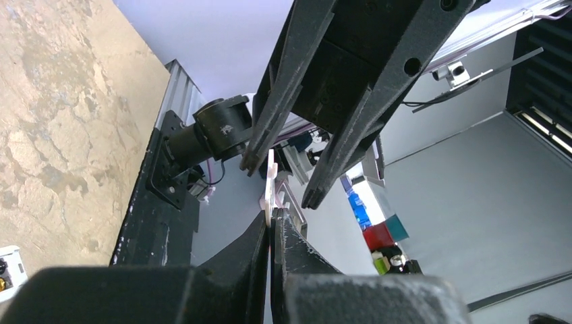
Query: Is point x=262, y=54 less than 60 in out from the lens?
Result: Yes
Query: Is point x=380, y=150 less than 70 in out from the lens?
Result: Yes
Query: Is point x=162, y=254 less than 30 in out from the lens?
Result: Yes
